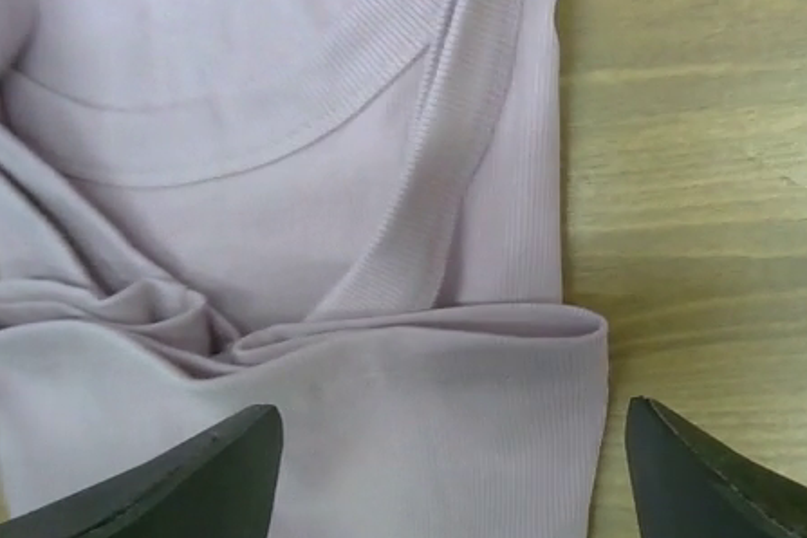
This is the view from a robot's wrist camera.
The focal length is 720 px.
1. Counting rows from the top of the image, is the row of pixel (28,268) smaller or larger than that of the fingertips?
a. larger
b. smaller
b.
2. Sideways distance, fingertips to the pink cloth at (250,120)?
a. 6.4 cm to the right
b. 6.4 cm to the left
b.
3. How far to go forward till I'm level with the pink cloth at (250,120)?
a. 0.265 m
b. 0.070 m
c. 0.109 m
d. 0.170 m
c.
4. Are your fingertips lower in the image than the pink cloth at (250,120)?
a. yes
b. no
a.
